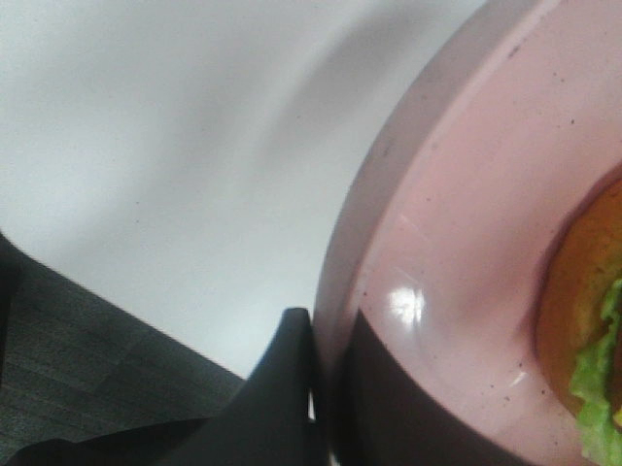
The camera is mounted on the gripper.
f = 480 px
Which one is more in the foreground, the spot at pixel (x=11, y=352) or the spot at pixel (x=177, y=110)?
Answer:
The spot at pixel (x=177, y=110).
90 millimetres: is the spot at pixel (x=353, y=83) farther than that from the camera? True or false?
Answer:
True.
The spot at pixel (x=513, y=272) — depth in mm?
Answer:
138 millimetres.
